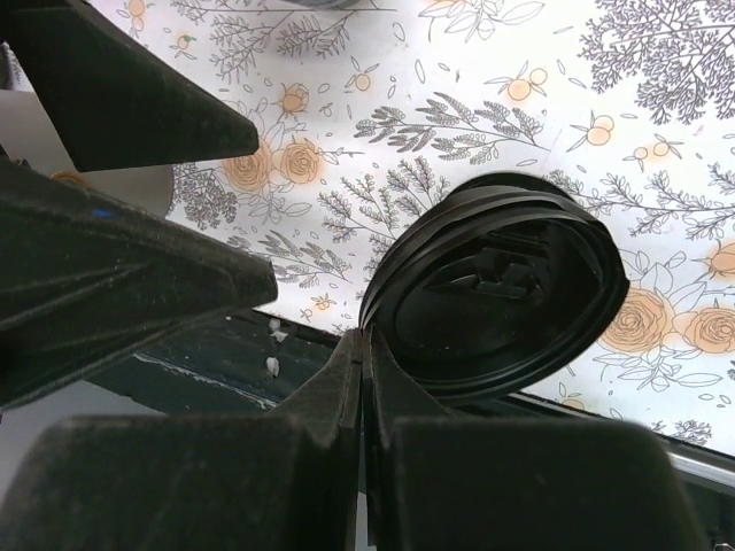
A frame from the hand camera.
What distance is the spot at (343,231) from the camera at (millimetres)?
Roughly 298 mm.
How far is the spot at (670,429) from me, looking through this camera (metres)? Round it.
0.26 m or so.
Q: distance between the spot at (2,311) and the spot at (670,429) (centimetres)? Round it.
I'd say 32 cm.
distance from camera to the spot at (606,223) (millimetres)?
The depth is 243 mm.
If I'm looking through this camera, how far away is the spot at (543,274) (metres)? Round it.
The spot at (543,274) sits about 0.16 m away.
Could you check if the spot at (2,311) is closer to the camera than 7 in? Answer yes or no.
yes
